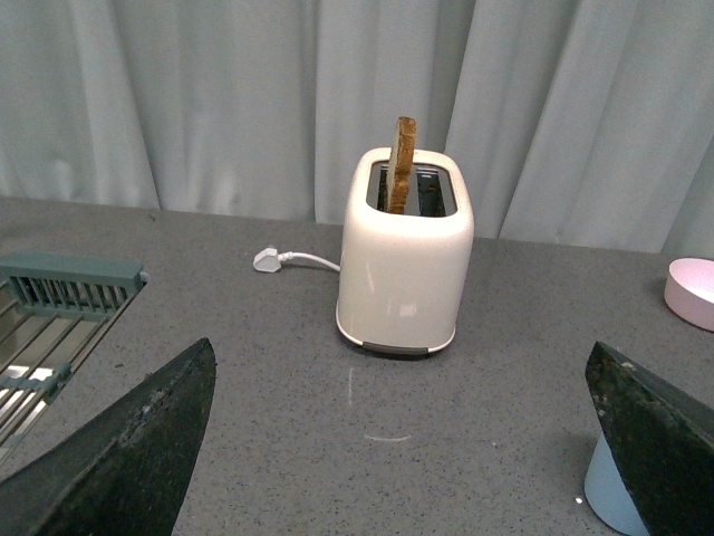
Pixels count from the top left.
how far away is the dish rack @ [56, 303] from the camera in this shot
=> Roughly 24.4 inches.
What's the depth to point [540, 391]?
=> Roughly 18.1 inches.
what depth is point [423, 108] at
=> Roughly 24.9 inches.
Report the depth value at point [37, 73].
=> Roughly 25.9 inches.
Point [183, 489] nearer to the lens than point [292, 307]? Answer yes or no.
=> Yes.
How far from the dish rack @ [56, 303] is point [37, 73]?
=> Roughly 13.6 inches.
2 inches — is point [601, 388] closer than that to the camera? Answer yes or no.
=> No.
